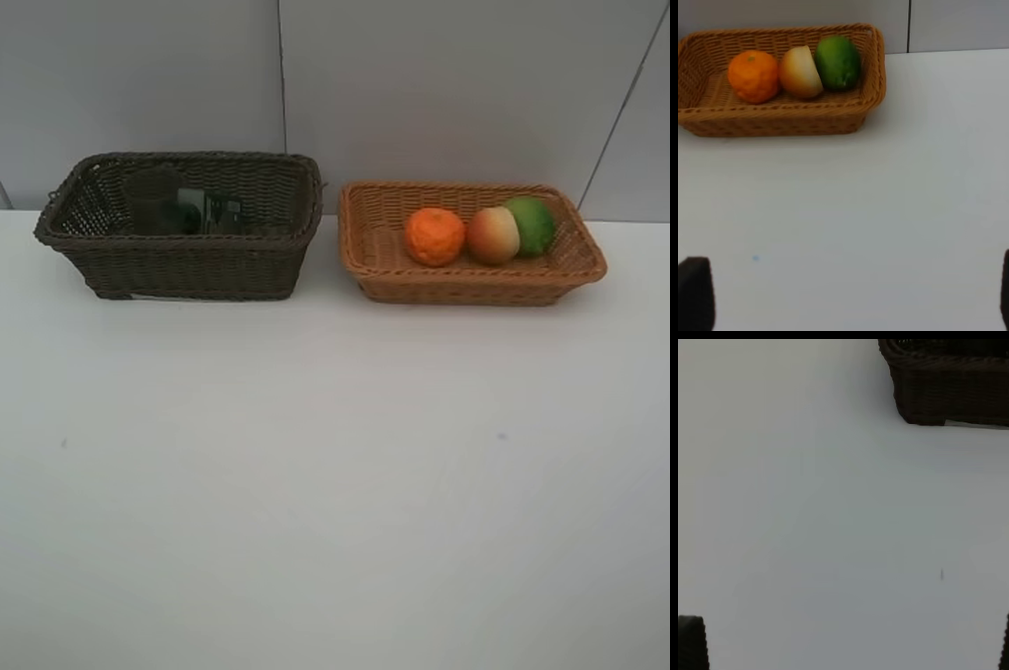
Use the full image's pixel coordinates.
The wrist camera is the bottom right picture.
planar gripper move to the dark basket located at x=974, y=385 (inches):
5.3 to the right, then 0.6 up
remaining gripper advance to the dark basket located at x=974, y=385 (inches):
15.0
